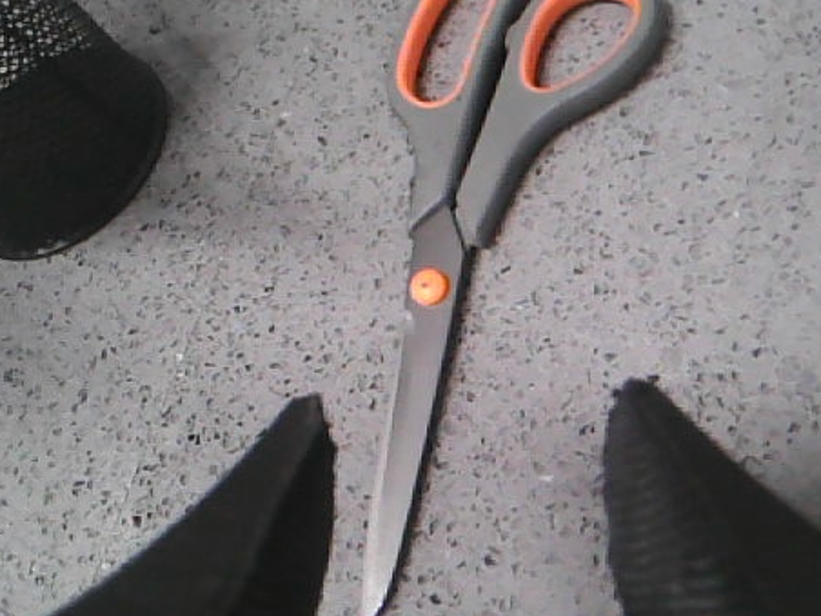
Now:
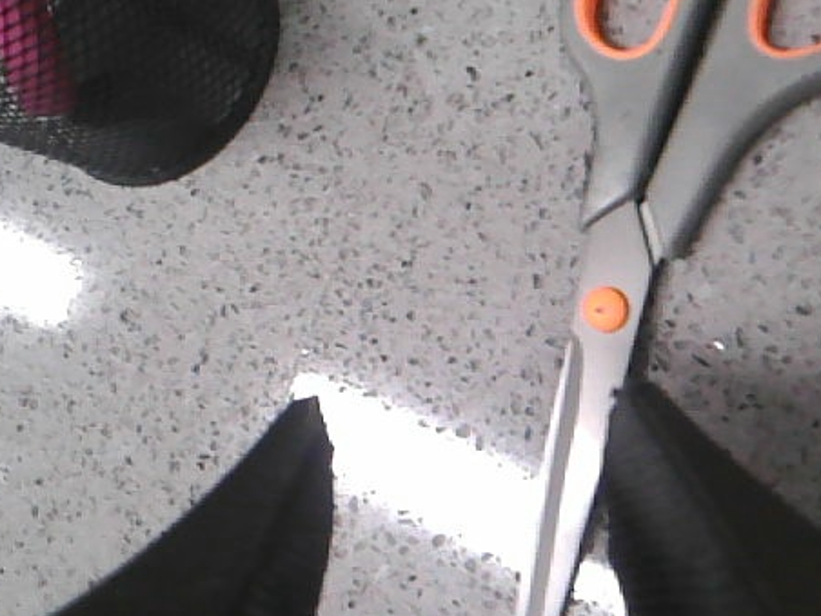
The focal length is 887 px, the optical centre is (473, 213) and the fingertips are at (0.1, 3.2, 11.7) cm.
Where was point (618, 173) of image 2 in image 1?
[435, 185]
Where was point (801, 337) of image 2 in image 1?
[579, 289]
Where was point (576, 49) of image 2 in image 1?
[399, 106]
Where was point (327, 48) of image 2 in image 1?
[203, 137]
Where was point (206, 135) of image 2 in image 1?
[96, 209]
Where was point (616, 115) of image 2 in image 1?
[431, 144]
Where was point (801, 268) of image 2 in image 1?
[575, 240]
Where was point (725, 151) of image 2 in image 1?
[512, 160]
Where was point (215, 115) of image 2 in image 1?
[106, 192]
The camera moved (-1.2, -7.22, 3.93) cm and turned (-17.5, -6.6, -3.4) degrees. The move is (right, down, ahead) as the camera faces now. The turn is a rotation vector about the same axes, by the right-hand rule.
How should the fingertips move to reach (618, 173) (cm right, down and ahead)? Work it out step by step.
In image 1: (435, 185)
Lens distortion: small
With the camera's turn undone = (435, 185) rotated by (17.5, 6.6, 3.4) degrees = (549, -97)
Disparity in y = -97 - 173 = -270 px
Pixels from centre = -97 - 213 = -310 px
Depth = (focal length * move down - pixels from centre * move ahead) / disparity = (887 * (-7.22) - (-310) * 3.93) / (-270) = (-6404.14 - (-1218.3)) / (-270) = -5185.84 / (-270) = 19.2 cm
Right of the camera = (x - centre x) * depth / focal length = (618 - 473) * 19.2 / 887 = 3.1 cm
Down from the camera = (y - centre y) * depth / focal length = (173 - 213) * 19.2 / 887 = -0.9 cm
Offset = (right, down, depth) - fingertips = (3.1, -0.9, 19.2) - (0.1, 3.2, 11.7) = (3.0, -4.1, 7.5) cm
Is that point where the fingertips would close? no
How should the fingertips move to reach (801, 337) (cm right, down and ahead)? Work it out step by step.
In image 1: (579, 289)
Lens distortion: small
With the camera's turn undone = (579, 289) rotated by (17.5, 6.6, 3.4) degrees = (692, 23)
Disparity in y = 23 - 337 = -314 px
Pixels from centre = 23 - 213 = -190 px
Depth = (focal length * move down - pixels from centre * move ahead) / disparity = (887 * (-7.22) - (-190) * 3.93) / (-314) = (-6404.14 - (-746.7)) / (-314) = -5657.44 / (-314) = 18.0 cm
Right of the camera = (x - centre x) * depth / focal length = (801 - 473) * 18.0 / 887 = 6.7 cm
Down from the camera = (y - centre y) * depth / focal length = (337 - 213) * 18.0 / 887 = 2.5 cm
Offset = (right, down, depth) - fingertips = (6.7, 2.5, 18.0) - (0.1, 3.2, 11.7) = (6.6, -0.7, 6.3) cm
Is that point where the fingertips would close? no
